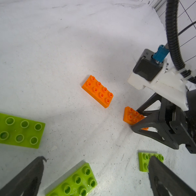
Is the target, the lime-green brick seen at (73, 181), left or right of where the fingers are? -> left
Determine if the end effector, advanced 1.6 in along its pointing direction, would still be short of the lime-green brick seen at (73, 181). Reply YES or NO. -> NO
